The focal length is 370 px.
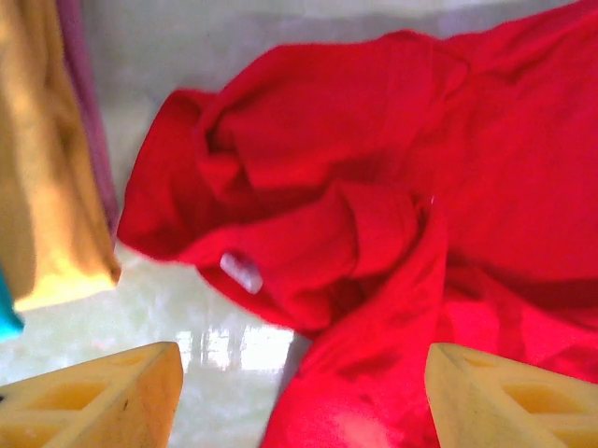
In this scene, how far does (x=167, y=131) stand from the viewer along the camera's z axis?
18.9 cm

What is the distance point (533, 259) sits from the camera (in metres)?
0.230

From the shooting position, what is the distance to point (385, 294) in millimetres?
168

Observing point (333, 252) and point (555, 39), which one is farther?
point (555, 39)

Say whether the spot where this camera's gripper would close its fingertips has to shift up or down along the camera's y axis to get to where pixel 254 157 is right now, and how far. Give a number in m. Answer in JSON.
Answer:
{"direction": "up", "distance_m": 0.060}

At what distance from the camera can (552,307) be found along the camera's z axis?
22.8cm

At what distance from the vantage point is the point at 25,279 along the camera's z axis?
0.166 metres

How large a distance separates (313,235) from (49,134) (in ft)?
0.382

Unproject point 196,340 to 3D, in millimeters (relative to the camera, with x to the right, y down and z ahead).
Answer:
(-62, 71, 222)

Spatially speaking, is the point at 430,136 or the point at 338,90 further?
the point at 430,136

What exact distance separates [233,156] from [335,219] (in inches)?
2.22

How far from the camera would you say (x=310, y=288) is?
16.3cm

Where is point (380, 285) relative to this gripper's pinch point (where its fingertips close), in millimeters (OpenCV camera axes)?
(36, -2, 73)

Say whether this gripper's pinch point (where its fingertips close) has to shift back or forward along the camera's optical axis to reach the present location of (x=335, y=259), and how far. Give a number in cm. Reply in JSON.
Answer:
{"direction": "forward", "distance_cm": 6.0}

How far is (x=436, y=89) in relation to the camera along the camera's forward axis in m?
0.193

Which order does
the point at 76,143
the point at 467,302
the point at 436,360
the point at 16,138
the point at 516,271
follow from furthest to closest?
1. the point at 516,271
2. the point at 467,302
3. the point at 76,143
4. the point at 16,138
5. the point at 436,360

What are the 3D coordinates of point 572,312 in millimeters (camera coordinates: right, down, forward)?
(167, 54, 223)

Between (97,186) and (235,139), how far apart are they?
0.260 feet

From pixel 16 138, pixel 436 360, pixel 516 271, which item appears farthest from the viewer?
pixel 516 271

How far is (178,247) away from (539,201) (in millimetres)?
215

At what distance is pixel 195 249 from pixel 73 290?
0.203 feet

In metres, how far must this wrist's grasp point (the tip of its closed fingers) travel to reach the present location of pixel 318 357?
0.109

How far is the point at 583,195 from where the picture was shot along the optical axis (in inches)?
8.86

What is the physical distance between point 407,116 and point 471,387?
0.471 ft

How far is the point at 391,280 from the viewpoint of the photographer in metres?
0.165

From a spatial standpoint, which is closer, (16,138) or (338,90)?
(16,138)

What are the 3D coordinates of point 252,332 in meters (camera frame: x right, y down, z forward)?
(-0.028, 0.067, 0.225)
